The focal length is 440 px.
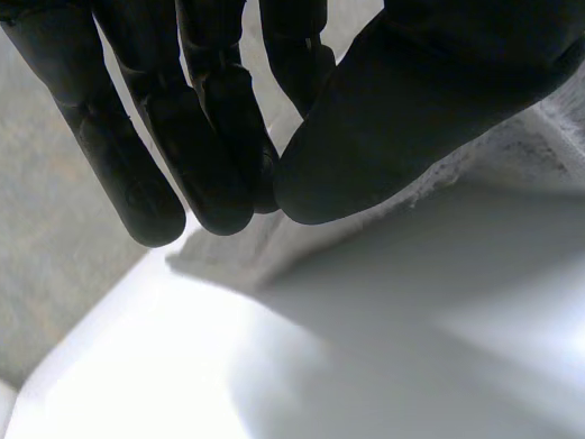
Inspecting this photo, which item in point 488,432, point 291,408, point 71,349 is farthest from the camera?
point 71,349

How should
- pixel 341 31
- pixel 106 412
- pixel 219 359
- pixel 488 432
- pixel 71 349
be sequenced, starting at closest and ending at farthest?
1. pixel 488 432
2. pixel 219 359
3. pixel 106 412
4. pixel 71 349
5. pixel 341 31

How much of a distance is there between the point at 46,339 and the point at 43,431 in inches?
8.99

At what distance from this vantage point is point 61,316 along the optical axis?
0.57 meters

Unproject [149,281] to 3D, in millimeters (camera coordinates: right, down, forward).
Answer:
(-162, 70, 491)

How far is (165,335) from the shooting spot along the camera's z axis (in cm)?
34.3

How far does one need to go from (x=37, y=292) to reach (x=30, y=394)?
135 mm

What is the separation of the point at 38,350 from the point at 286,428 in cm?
52.4

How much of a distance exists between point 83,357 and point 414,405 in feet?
1.35

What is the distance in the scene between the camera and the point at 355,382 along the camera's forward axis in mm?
171

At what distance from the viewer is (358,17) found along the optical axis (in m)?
0.72

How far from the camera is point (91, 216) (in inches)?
22.79

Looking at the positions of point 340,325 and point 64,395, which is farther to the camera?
point 64,395

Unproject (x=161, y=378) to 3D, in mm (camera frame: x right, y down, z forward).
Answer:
(-89, 108, 290)

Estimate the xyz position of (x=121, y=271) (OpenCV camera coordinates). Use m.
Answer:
(-0.238, 0.072, 0.600)

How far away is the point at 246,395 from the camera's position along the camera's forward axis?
21.0 centimetres

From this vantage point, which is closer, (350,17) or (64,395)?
(64,395)

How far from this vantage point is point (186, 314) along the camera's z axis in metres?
0.34

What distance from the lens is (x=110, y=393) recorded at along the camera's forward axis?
1.081 feet

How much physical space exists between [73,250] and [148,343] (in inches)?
11.30

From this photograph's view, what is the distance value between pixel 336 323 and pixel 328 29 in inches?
23.74

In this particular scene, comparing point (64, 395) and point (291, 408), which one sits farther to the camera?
point (64, 395)

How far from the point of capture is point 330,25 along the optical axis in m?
0.70
